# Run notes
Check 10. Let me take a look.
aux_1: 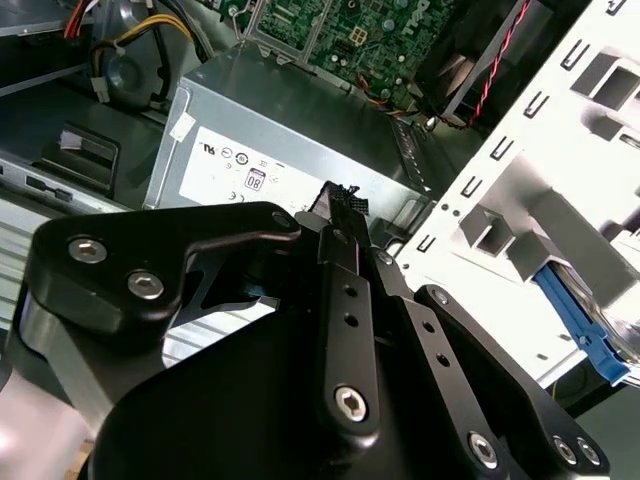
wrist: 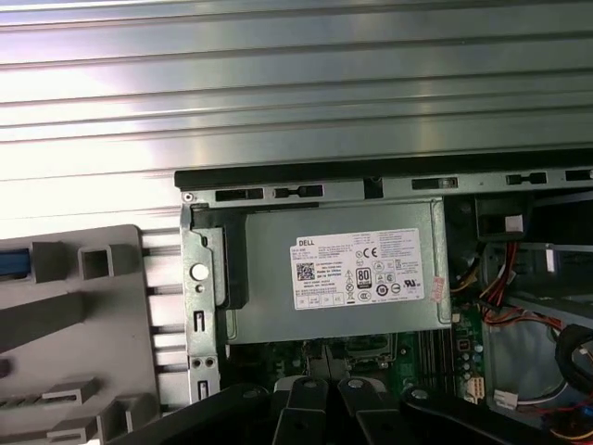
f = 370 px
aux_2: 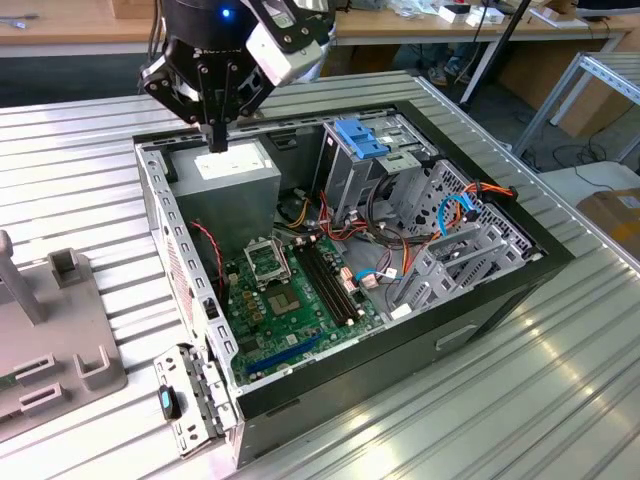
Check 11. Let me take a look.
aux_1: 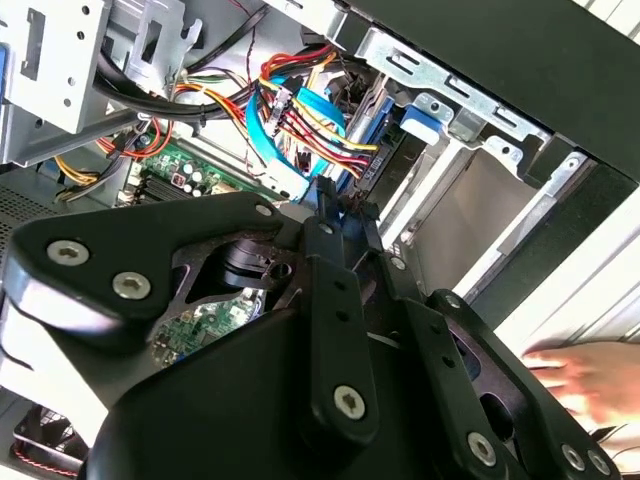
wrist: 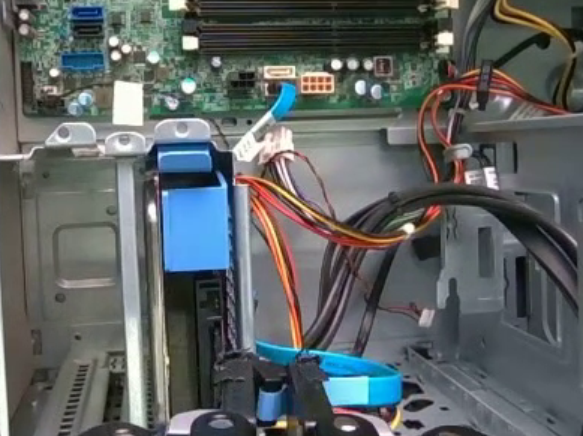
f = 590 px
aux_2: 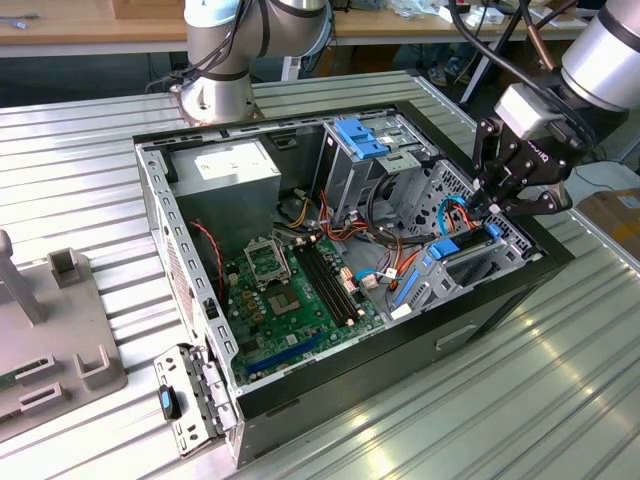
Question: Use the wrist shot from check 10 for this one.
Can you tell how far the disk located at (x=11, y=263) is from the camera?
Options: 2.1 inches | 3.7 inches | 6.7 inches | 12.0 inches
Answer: 12.0 inches

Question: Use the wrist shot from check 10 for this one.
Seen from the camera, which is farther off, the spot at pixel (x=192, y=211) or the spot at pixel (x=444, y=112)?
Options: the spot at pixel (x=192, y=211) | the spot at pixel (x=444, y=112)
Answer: the spot at pixel (x=444, y=112)

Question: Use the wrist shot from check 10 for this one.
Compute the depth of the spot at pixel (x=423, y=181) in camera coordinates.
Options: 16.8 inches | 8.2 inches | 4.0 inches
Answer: 8.2 inches

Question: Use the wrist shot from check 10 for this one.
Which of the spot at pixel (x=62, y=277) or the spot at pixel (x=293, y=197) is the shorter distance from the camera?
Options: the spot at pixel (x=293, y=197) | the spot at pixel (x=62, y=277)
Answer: the spot at pixel (x=293, y=197)

